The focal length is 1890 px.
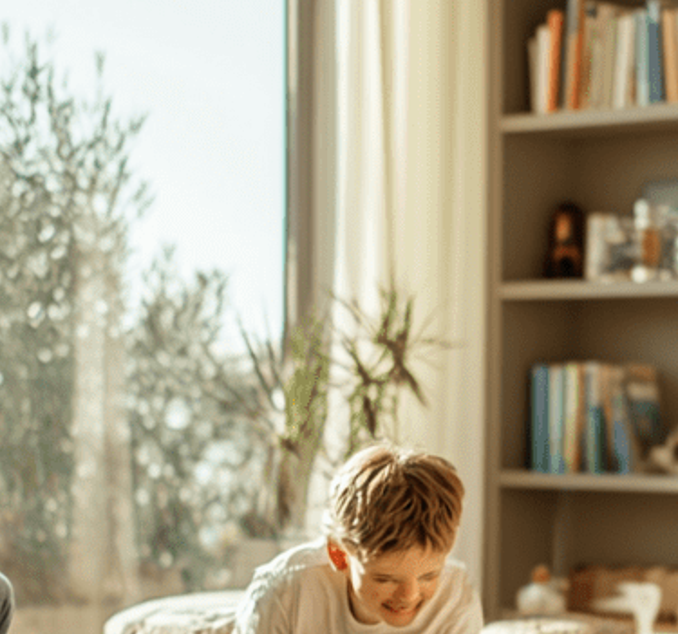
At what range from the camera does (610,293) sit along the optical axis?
512 centimetres

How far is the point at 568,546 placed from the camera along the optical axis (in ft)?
18.0

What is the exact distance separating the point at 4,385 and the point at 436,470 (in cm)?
232

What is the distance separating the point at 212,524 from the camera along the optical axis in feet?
17.0

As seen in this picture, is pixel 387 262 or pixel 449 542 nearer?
pixel 449 542

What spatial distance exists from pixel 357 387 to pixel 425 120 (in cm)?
85

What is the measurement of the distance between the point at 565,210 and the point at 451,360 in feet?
1.76

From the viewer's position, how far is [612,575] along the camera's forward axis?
519cm

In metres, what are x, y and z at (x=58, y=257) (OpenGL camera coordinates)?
(-0.71, 0.15, -4.87)

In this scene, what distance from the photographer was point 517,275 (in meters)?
5.36

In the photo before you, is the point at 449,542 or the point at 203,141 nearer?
the point at 449,542

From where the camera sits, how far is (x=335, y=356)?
529 centimetres

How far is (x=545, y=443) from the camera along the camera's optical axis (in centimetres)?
524

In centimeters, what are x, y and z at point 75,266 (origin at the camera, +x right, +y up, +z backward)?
(-68, 13, -491)

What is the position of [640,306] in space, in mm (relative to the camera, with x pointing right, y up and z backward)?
(868, 31, -5438)

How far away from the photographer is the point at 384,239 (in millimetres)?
5281

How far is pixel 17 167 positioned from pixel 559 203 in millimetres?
1619

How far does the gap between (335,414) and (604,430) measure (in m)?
0.74

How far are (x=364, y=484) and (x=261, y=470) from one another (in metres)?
2.71

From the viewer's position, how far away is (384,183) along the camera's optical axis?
17.3ft
